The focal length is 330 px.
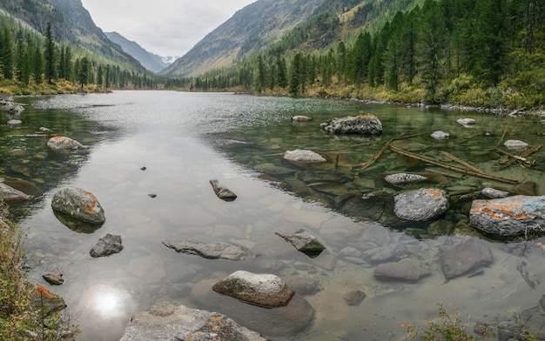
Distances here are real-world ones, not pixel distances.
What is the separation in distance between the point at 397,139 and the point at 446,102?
46422 mm

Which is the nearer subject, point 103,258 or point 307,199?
point 103,258

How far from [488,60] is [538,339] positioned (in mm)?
66109

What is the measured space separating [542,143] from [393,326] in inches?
983

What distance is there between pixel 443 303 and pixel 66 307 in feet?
25.6

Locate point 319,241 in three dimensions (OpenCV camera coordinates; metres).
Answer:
(1.42, 2.12, 9.95)

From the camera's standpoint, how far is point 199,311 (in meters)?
6.15

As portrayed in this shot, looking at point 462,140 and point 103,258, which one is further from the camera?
point 462,140

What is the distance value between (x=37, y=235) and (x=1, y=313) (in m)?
5.56

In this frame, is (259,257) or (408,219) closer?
(259,257)

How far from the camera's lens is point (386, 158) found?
20531 millimetres

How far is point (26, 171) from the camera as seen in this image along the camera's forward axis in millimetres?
16812

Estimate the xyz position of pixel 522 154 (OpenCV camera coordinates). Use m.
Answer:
(15.30, -0.98, 20.33)

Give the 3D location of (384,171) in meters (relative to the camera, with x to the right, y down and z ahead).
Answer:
(5.86, 0.07, 17.44)

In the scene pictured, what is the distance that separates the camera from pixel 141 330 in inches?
220

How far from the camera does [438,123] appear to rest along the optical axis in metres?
38.3

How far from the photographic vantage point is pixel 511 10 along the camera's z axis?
6100cm

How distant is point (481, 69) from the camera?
192 feet

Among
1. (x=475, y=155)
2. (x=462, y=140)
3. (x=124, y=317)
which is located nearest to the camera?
(x=124, y=317)

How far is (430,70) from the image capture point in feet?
222

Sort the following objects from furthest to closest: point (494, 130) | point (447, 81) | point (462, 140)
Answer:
point (447, 81)
point (494, 130)
point (462, 140)

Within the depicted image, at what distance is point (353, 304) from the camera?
7035mm

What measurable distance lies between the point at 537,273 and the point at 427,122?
34.3 m
